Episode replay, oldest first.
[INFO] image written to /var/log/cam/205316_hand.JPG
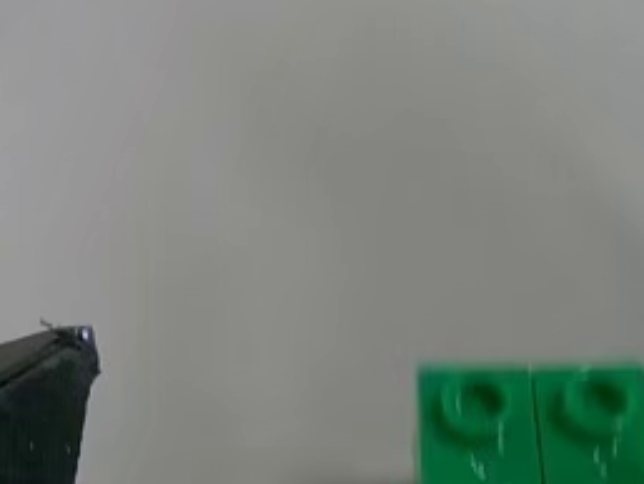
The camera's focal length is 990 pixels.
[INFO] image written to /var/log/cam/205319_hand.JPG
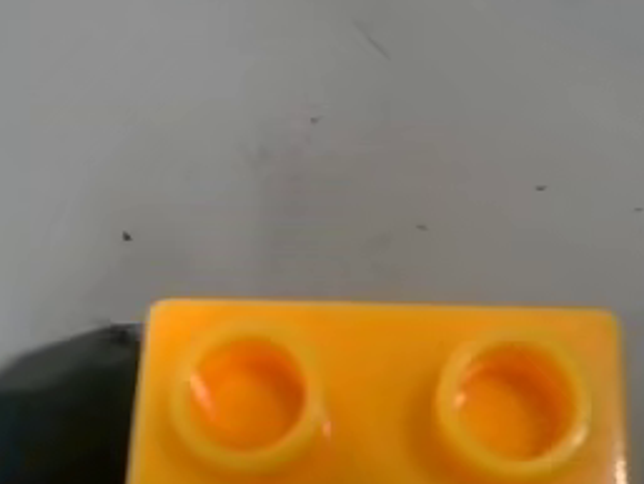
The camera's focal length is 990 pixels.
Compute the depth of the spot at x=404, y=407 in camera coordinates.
0.071 meters

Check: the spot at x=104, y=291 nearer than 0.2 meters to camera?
yes

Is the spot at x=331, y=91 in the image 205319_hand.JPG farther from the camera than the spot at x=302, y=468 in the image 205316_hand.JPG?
no

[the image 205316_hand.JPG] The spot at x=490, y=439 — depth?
0.130 meters

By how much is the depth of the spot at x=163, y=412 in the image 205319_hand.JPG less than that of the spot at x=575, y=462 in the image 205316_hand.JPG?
0.056 meters

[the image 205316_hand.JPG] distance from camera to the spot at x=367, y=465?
0.164 meters

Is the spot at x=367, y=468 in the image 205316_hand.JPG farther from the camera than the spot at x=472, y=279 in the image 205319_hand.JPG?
yes

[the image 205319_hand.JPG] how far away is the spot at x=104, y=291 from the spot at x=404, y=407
0.041 meters

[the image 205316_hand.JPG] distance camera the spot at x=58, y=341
0.096 meters

